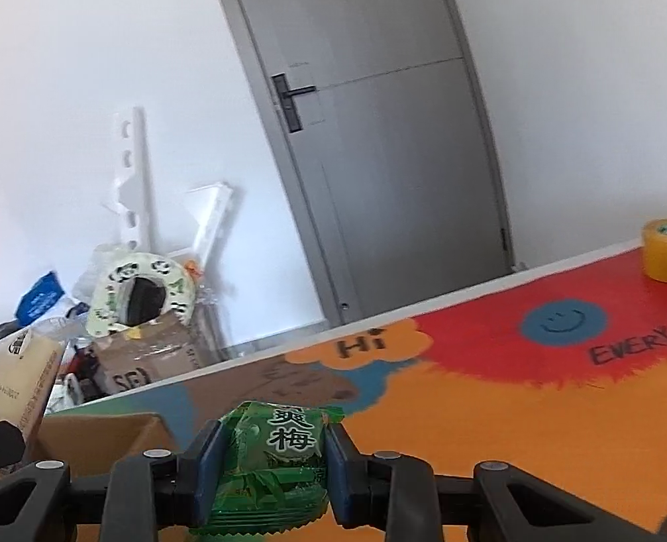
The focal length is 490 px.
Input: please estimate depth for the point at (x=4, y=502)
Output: I'd estimate 6.6 centimeters.
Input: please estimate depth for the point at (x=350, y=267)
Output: I'd estimate 205.2 centimeters.
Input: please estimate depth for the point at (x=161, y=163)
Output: I'd estimate 183.0 centimeters.
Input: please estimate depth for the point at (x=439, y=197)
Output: I'd estimate 199.8 centimeters.
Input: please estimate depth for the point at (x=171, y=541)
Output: I'd estimate 26.6 centimeters.
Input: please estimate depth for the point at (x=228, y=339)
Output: I'd estimate 210.2 centimeters.
